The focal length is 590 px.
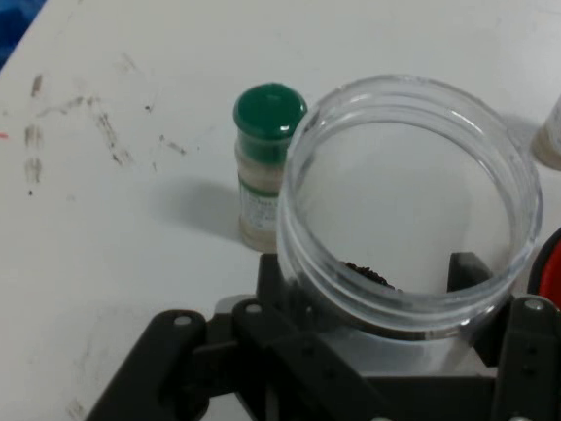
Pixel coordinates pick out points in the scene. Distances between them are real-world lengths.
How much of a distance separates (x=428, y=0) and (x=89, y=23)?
0.909 feet

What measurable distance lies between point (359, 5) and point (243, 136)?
0.866 feet

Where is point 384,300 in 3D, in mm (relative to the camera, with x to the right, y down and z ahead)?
(25, 21, 139)

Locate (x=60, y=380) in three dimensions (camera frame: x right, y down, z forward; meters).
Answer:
(-0.112, 0.087, 0.301)

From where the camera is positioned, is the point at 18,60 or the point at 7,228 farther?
the point at 18,60

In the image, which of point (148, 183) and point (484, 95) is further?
point (484, 95)

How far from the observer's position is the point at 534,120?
0.422 meters

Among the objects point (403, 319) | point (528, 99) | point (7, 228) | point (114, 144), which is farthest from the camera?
point (528, 99)

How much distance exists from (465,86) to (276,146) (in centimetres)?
22.0

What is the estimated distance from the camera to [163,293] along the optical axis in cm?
33.2

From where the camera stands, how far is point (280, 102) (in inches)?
11.10

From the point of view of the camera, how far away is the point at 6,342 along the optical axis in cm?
31.2

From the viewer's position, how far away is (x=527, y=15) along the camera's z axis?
49.3 centimetres

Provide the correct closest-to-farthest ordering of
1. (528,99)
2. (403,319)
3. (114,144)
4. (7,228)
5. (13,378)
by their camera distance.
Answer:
(403,319) < (13,378) < (7,228) < (114,144) < (528,99)

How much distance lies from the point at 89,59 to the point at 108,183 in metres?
0.122

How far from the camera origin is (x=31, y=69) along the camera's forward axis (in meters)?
0.436

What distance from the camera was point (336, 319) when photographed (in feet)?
0.487

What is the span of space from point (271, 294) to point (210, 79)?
305mm

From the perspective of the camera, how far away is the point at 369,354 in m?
0.153

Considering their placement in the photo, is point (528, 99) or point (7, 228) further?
point (528, 99)

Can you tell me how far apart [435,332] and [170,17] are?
1.309 feet

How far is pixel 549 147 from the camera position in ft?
1.274

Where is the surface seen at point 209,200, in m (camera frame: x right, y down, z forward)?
(-0.045, -0.006, 0.371)
